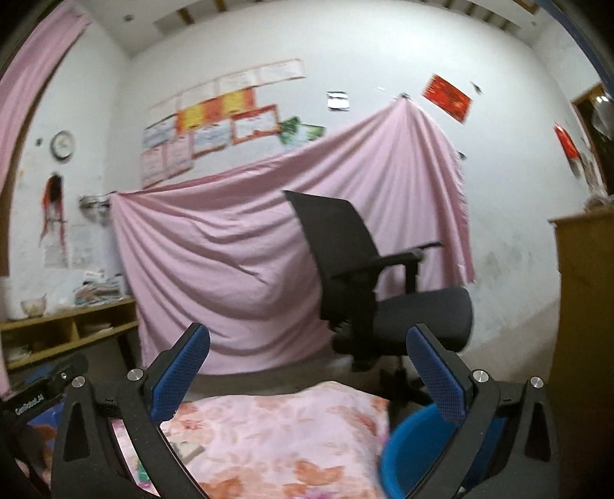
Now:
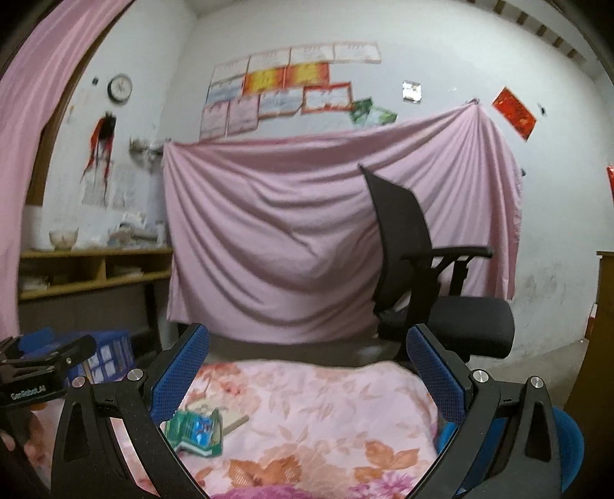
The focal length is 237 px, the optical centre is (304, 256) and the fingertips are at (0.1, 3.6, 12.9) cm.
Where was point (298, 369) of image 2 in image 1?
[244, 401]
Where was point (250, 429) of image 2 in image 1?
[205, 457]
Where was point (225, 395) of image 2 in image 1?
[185, 431]
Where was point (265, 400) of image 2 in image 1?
[217, 431]
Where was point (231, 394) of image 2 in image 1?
[190, 429]
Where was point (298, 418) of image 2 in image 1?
[244, 445]
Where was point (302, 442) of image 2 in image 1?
[246, 464]
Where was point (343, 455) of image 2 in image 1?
[277, 474]
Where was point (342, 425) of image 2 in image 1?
[279, 447]
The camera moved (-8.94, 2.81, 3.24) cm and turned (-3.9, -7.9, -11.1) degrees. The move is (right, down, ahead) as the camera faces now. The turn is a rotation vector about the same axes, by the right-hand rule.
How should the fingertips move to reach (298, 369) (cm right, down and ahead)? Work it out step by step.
In image 1: (244, 401)
Lens distortion: too large to triangulate
Depth by eye ≈ 33.8 cm
Right of the camera ≈ -0.9 cm
Down from the camera ≈ 17.6 cm
Offset = (right, down, depth) - fingertips = (-0.9, 17.6, 33.8) - (0.1, 3.6, 12.9) = (-1.0, 14.0, 20.9) cm
Between the fingers? no
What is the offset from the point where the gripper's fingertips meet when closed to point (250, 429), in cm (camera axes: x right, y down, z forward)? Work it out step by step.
In image 1: (205, 457)
Lens distortion: too large to triangulate
Depth by eye ≈ 21.5 cm
Right of the camera ≈ -6.4 cm
Down from the camera ≈ 20.2 cm
Offset = (right, down, depth) - fingertips = (-6.4, 20.2, 21.5) - (0.1, 3.6, 12.9) = (-6.5, 16.6, 8.6) cm
Between the fingers? no
